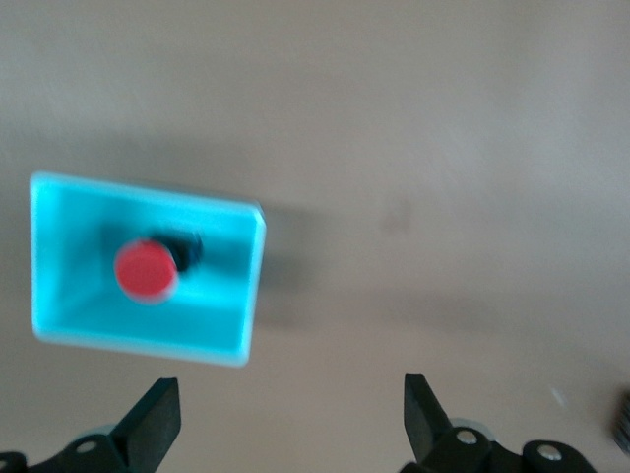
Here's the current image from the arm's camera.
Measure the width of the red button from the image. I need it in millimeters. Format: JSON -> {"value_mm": 37}
